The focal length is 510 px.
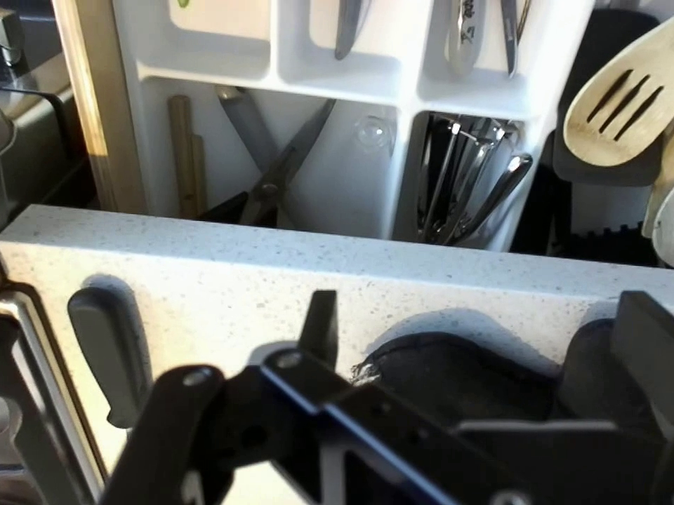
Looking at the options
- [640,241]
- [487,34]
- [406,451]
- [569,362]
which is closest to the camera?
[406,451]

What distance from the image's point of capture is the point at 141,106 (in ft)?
1.222

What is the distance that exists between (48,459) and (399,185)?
0.317 metres

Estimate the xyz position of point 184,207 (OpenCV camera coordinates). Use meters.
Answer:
(-0.130, -0.039, 0.456)

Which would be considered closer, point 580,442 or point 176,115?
point 580,442

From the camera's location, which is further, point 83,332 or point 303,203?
point 303,203

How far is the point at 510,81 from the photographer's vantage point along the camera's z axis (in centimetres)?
37.0

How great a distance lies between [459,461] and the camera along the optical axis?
2.95 inches

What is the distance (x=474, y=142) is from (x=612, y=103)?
0.095 m

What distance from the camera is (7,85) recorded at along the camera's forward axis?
37.0cm

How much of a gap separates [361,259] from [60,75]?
0.257 m

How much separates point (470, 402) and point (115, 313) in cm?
21.3

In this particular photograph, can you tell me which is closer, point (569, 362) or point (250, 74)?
point (569, 362)

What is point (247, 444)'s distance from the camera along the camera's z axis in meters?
0.115

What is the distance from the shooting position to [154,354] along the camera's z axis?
354 millimetres

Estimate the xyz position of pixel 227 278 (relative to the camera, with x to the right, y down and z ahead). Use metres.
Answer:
(-0.064, 0.015, 0.307)

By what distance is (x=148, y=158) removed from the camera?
396mm

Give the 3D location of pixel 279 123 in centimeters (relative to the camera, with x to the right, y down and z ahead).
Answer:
(-4.3, -9.9, 40.2)

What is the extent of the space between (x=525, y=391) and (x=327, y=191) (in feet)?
0.739

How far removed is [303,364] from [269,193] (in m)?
0.314

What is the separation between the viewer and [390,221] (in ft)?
1.372

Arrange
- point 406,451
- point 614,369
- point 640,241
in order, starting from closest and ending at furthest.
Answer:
point 406,451 → point 614,369 → point 640,241

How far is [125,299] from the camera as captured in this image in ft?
1.056
